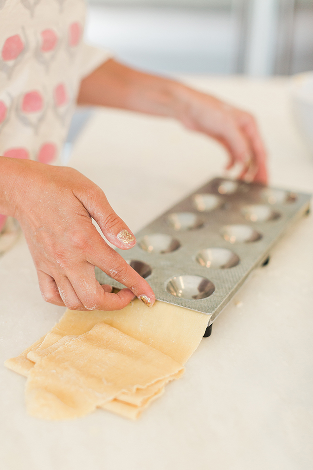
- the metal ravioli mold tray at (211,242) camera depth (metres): 0.682
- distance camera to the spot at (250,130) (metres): 0.838
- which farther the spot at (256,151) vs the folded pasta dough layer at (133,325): spot at (256,151)
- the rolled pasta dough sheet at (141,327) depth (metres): 0.593
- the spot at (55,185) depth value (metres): 0.570
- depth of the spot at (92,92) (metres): 0.884
